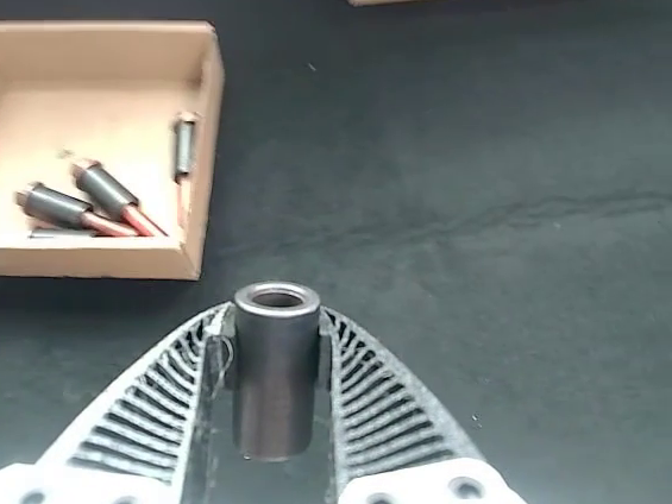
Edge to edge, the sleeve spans 0.019 m.
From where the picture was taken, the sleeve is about 0.121 m away.
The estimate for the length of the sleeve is 0.042 m.
